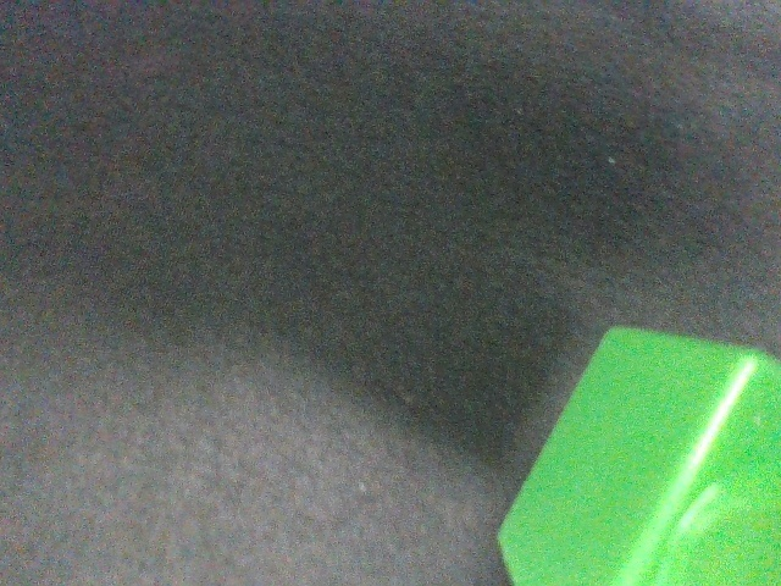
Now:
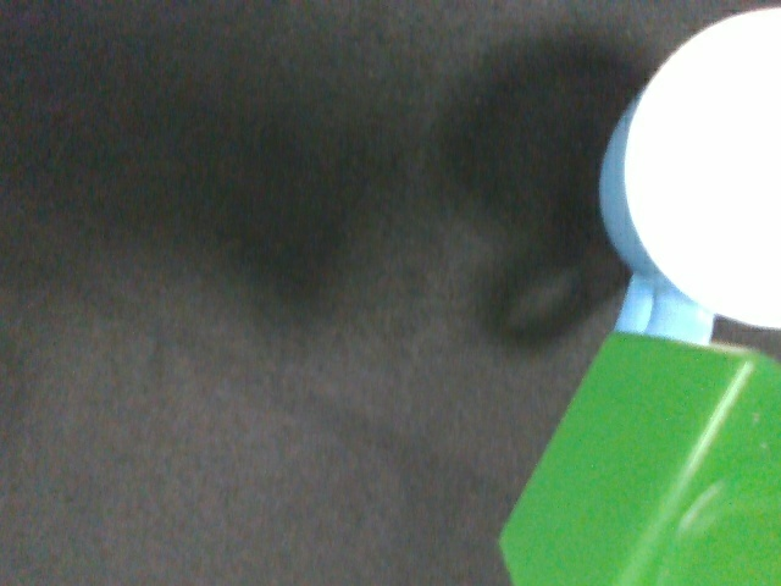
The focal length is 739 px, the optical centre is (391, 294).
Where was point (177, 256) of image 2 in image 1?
out of view
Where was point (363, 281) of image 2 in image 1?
out of view
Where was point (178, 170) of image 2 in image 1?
out of view
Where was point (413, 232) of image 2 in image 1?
out of view
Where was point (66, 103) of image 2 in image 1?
out of view
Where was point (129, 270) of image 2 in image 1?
out of view
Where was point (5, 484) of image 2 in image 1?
out of view
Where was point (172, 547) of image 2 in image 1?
out of view
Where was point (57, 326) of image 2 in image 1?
out of view
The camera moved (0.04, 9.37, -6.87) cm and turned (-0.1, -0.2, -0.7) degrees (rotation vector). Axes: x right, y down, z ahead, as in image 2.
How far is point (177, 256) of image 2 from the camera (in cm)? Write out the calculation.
Same point in image 1: out of view, so can't triangulate
Estimated depth ≈ 20.1 cm
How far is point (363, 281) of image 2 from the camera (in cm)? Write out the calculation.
Same point in image 1: out of view, so can't triangulate
Estimated depth ≈ 20.0 cm
